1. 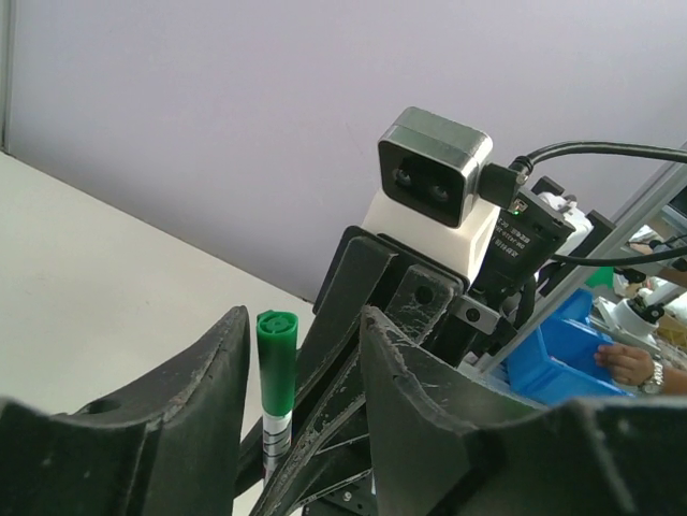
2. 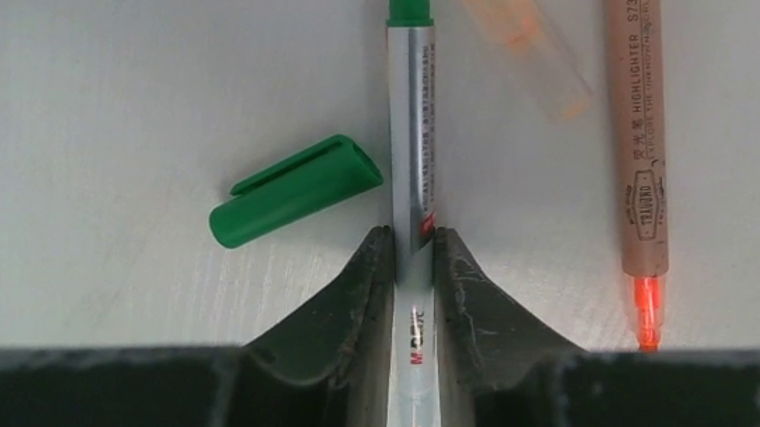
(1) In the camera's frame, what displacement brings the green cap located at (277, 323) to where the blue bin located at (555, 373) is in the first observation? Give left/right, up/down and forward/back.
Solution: Right by 17.8 inches; down by 7.4 inches; forward by 27.4 inches
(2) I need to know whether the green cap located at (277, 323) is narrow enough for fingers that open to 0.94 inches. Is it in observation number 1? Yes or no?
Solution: Yes
